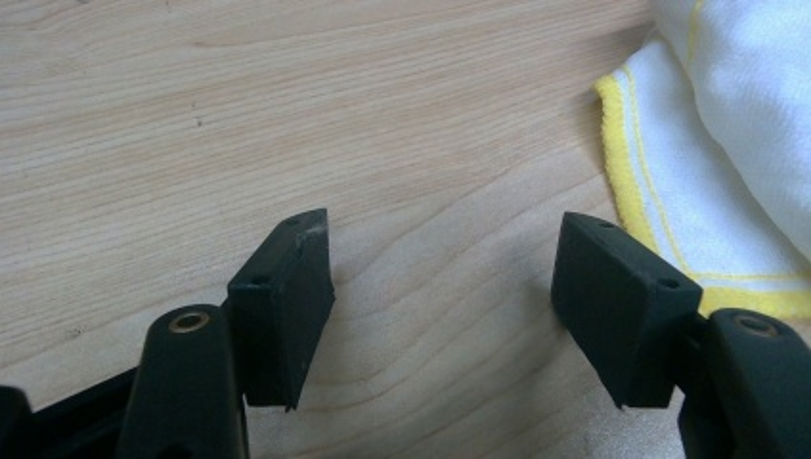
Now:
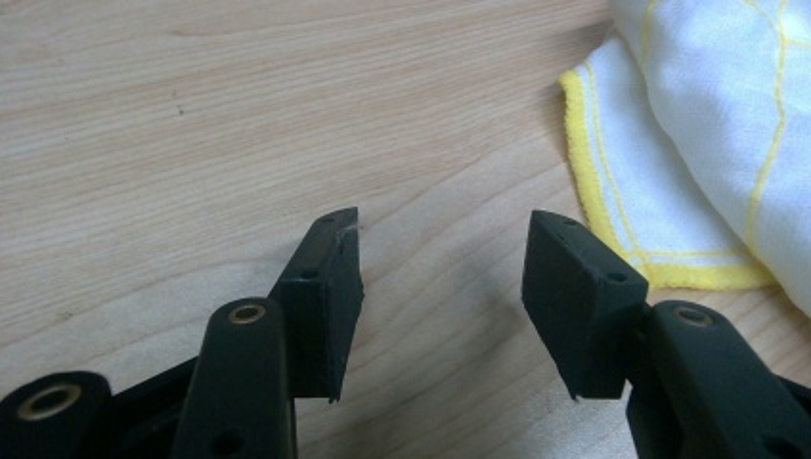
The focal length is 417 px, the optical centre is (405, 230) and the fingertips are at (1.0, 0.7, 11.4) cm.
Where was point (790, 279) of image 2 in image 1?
out of view
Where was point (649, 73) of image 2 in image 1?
[697, 77]
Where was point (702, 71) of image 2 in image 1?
[761, 73]
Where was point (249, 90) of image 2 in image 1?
[269, 101]
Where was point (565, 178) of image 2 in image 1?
[602, 192]
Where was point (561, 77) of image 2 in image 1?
[597, 83]
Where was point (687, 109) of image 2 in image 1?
[743, 116]
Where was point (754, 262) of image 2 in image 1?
out of view
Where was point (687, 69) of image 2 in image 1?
[742, 71]
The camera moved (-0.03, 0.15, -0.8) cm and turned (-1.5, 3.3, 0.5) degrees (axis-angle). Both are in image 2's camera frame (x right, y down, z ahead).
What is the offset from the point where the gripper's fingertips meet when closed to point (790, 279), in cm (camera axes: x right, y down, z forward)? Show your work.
Same point in image 1: out of view, so can't triangulate
Depth by eye: about 10.8 cm
Right of the camera = (x - centre x) * depth / focal length = (790 - 405) * 10.8 / 417 = 10.0 cm
Down from the camera = (y - centre y) * depth / focal length = (279 - 230) * 10.8 / 417 = 1.3 cm
Offset = (right, down, depth) - fingertips = (10.0, 1.3, 10.8) - (1.0, 0.7, 11.4) = (9.0, 0.6, -0.6) cm
Between the fingers? no
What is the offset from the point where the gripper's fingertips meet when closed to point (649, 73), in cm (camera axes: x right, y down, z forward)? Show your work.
Same point in image 1: (697, 77)
Lens distortion: small
With the camera's turn undone = (697, 77) rotated by (1.5, -3.3, -0.5) degrees = (664, 68)
Shift in x = 664 - 649 = 15 px
Pixels from centre = 664 - 405 = 259 px
Depth = (focal length * move right - pixels from centre * move ahead) / shift = (417 * (-0.03) - 259 * (-0.8)) / 15 = (-12.51 - (-207.2)) / 15 = 194.69 / 15 = 13.0 cm
Right of the camera = (x - centre x) * depth / focal length = (649 - 405) * 13.0 / 417 = 7.6 cm
Down from the camera = (y - centre y) * depth / focal length = (73 - 230) * 13.0 / 417 = -4.9 cm
Offset = (right, down, depth) - fingertips = (7.6, -4.9, 13.0) - (1.0, 0.7, 11.4) = (6.6, -5.6, 1.6) cm
Between the fingers? no
